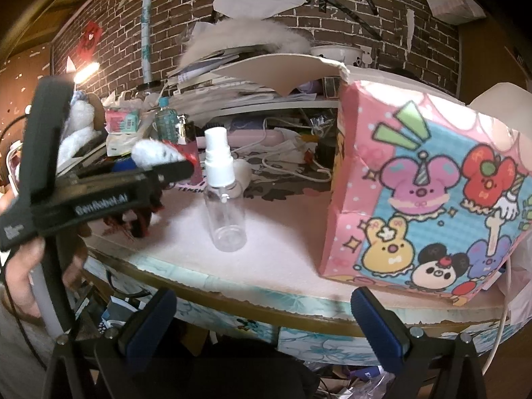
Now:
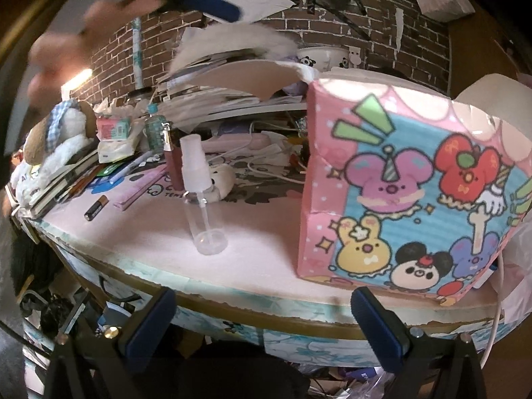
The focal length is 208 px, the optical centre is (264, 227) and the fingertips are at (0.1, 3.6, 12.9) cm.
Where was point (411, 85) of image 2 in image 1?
[435, 91]
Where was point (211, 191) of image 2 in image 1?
[233, 187]
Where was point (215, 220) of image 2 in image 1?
[234, 216]
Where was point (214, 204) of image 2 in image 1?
[237, 200]
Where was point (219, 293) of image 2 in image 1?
[240, 290]
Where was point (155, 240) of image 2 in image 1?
[170, 235]
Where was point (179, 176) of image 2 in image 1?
[194, 171]
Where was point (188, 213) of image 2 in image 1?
[206, 208]
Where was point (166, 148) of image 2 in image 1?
[181, 142]
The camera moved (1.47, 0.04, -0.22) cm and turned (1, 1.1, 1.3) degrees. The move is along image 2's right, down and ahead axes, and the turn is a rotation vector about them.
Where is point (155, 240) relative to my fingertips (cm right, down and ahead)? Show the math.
Match in image 1: (170, 235)
Lens distortion: too large to triangulate
Estimated depth ≈ 19.1 cm
Right of the camera ≈ -11.1 cm
Down from the camera ≈ 1.3 cm
From the fingertips = (right, down, depth) - fingertips = (-11.1, 1.3, 19.1) - (0.1, 3.6, 12.9) = (-11.2, -2.3, 6.2) cm
Between the fingers? no
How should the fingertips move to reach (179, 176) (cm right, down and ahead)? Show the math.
Match in image 1: (194, 171)
Lens distortion: too large to triangulate
Estimated depth ≈ 25.3 cm
Right of the camera ≈ -11.2 cm
Down from the camera ≈ -6.7 cm
From the fingertips = (right, down, depth) - fingertips = (-11.2, -6.7, 25.3) - (0.1, 3.6, 12.9) = (-11.3, -10.3, 12.4) cm
Between the fingers? no
